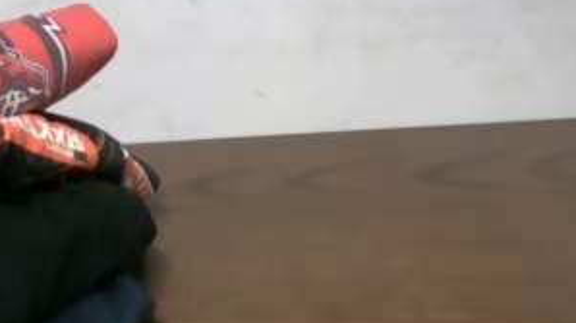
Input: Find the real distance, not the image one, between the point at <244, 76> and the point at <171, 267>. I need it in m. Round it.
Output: I'd say 0.24 metres.
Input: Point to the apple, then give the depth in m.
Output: No apple in view, so I can't say.
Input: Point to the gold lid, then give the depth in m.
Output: I don't see any gold lid in this image.
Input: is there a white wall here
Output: Yes.
